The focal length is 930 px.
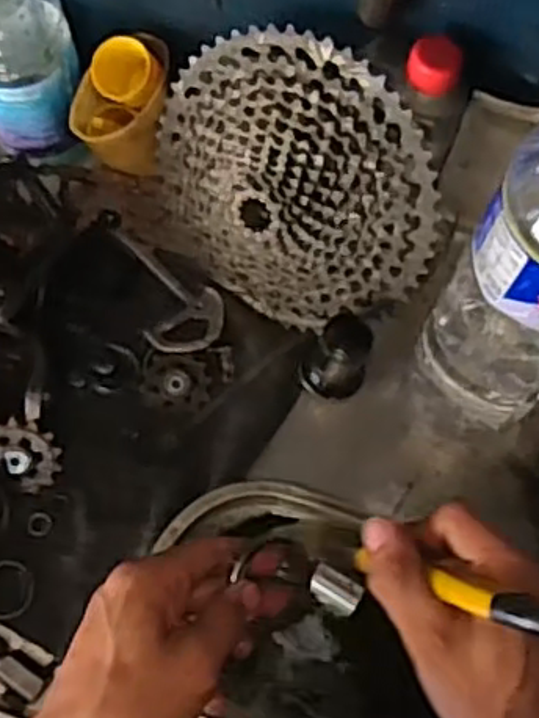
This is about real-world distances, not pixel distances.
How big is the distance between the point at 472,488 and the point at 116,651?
292 millimetres

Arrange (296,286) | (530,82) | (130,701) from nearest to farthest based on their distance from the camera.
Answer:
(130,701) < (530,82) < (296,286)

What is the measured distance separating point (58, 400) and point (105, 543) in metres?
0.099

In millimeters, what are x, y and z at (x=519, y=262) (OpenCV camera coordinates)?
(116, -45, 430)

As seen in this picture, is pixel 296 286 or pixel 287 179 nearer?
pixel 287 179

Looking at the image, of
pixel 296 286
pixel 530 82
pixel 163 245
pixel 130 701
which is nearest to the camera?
pixel 130 701

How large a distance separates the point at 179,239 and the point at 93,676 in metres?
0.349

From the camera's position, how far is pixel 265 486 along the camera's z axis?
595 mm

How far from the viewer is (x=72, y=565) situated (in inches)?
22.93

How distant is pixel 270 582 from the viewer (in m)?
0.490

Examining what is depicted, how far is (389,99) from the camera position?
1.738ft

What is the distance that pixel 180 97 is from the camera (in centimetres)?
59.8

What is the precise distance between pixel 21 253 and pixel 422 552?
1.119ft

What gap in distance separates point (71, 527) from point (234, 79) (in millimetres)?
297

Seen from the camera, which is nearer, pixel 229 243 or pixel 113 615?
pixel 113 615

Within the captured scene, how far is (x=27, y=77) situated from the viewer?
0.608 m

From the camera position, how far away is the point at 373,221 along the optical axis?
22.15 inches

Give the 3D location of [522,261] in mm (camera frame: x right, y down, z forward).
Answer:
(117, -45, 427)

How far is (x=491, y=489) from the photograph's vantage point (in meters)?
0.616

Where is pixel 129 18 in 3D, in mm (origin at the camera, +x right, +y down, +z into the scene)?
(-93, -226, 616)

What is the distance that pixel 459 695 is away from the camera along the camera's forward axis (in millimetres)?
414

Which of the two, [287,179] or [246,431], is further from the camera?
[246,431]

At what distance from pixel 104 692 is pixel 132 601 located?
41 millimetres
